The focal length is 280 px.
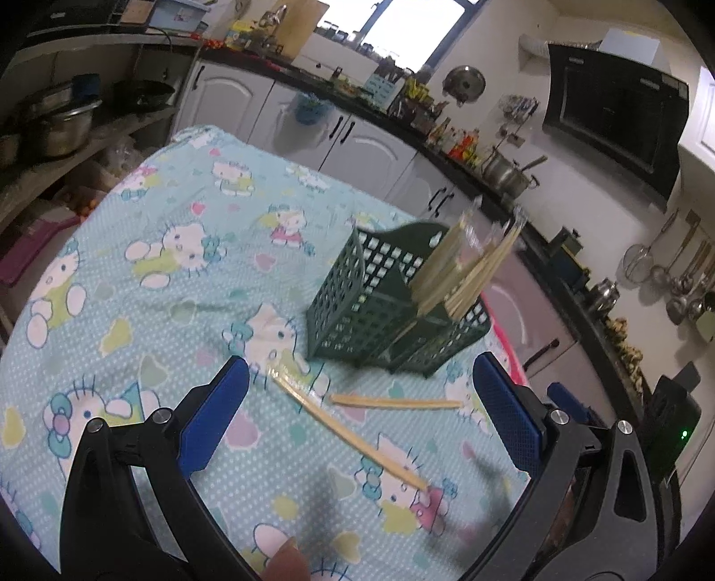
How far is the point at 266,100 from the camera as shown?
1042 millimetres

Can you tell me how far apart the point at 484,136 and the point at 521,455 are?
214.4cm

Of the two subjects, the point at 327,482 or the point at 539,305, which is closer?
the point at 327,482

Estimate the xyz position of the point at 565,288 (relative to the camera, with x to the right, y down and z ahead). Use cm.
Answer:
(51.2, 1.0, 53.3)

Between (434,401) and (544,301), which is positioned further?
(544,301)

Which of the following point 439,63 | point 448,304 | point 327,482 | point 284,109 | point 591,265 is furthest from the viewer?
point 439,63

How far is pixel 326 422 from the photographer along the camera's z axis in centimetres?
22.8

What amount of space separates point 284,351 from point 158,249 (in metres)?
0.188

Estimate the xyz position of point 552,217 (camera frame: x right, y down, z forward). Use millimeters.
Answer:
(1004, -346, 1122)

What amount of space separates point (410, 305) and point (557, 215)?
135.0 cm

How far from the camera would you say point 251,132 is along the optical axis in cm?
114.1

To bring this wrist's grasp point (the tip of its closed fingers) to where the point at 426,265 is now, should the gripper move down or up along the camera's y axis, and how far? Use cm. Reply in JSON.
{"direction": "up", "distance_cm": 5.2}

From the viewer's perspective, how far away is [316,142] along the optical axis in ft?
4.084

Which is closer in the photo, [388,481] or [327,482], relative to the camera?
[327,482]

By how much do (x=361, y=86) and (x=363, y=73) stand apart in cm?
10.7

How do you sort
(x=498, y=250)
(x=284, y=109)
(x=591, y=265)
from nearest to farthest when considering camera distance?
(x=498, y=250) < (x=591, y=265) < (x=284, y=109)

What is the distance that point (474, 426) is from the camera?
32.1 centimetres

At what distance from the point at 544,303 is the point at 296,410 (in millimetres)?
653

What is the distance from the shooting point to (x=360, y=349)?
0.285 meters

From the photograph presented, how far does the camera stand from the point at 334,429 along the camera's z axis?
0.742ft

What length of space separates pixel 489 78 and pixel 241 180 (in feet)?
6.815

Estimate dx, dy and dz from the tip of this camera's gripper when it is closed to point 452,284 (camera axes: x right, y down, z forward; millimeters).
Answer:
(74, -36, 72)

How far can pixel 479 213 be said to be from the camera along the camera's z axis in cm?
88.5

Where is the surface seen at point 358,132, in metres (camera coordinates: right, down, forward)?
(0.009, -0.765, 1.240)

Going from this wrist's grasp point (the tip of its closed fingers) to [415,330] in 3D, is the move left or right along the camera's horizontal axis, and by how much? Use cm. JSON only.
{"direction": "right", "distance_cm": 6.0}

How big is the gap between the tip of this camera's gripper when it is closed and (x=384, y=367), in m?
0.204

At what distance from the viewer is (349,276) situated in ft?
0.801
